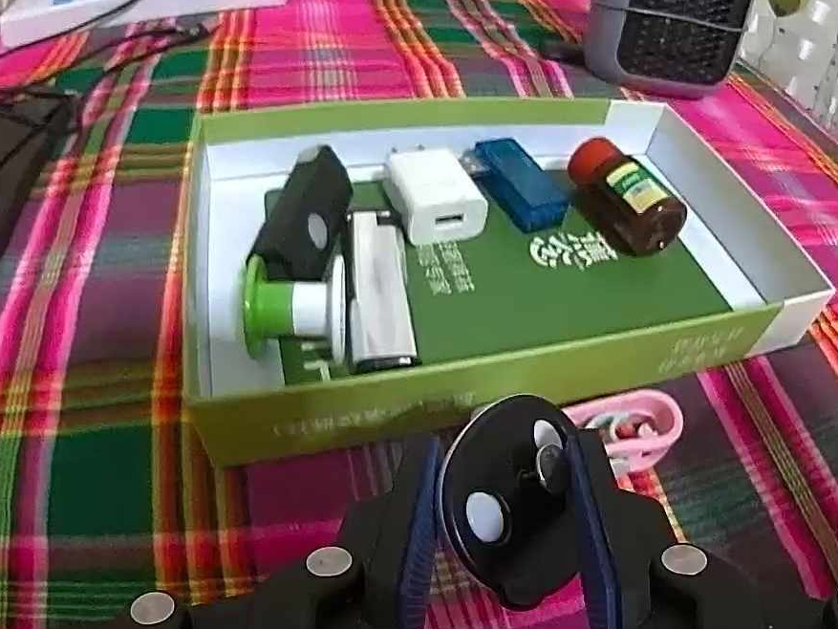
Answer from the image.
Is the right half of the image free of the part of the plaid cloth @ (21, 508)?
yes
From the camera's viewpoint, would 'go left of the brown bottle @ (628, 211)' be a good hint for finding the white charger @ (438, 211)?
yes
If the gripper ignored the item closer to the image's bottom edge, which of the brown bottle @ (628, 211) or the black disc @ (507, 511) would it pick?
the brown bottle
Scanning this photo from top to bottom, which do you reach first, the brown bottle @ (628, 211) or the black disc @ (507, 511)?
the brown bottle
